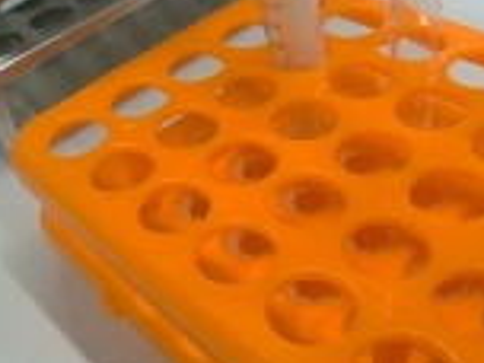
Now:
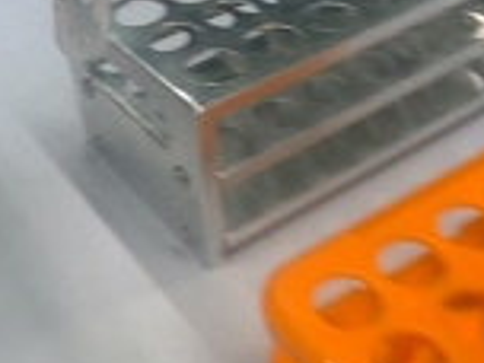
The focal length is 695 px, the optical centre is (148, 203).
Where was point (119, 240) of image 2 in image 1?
out of view
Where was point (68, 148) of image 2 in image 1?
out of view
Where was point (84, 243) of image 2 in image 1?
out of view
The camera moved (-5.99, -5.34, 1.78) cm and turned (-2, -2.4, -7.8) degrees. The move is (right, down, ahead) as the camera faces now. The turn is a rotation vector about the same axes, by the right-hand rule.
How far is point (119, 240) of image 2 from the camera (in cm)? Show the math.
Same point in image 1: out of view, so can't triangulate
Depth by eye ~ 27.3 cm
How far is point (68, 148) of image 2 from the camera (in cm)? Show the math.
Same point in image 1: out of view, so can't triangulate
Depth by eye ~ 31.9 cm
